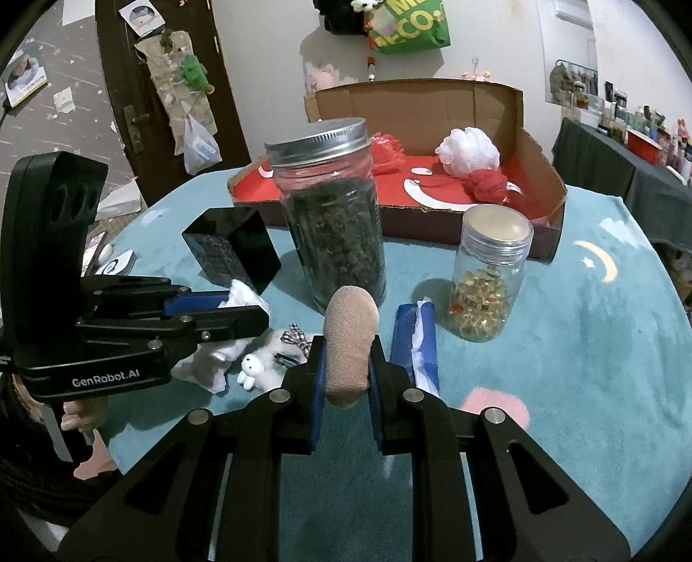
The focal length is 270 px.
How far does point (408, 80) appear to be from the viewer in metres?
0.33

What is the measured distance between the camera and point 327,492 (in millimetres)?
102

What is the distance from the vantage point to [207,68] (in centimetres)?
105.4

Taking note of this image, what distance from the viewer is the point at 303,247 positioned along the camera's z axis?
15.2 cm

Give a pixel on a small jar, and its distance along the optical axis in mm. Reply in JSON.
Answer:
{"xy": [488, 276], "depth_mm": 123}

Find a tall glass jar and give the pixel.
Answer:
[335, 220]

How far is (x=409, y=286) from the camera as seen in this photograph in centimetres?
20.2

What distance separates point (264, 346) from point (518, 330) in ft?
0.57

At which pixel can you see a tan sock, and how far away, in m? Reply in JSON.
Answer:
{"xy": [348, 341], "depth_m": 0.101}

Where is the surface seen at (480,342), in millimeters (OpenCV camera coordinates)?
(88, 43, 153)

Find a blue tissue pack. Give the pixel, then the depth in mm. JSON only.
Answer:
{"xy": [418, 341], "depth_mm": 147}

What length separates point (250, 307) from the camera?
142 mm

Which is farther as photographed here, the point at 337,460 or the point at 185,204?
the point at 185,204

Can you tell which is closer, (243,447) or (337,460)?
(243,447)

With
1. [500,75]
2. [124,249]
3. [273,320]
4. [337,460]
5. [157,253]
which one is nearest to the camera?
[337,460]

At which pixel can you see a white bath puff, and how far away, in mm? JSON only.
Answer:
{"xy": [469, 149], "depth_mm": 294}

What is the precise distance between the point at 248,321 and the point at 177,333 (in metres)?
0.04

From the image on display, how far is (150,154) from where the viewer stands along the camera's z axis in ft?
3.13

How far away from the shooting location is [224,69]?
1.17 metres

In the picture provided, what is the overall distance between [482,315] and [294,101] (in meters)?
1.52

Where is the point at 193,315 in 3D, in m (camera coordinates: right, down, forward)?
(-0.076, 0.020, 0.119)

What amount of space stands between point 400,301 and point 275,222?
0.18 m

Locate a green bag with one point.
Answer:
(411, 25)
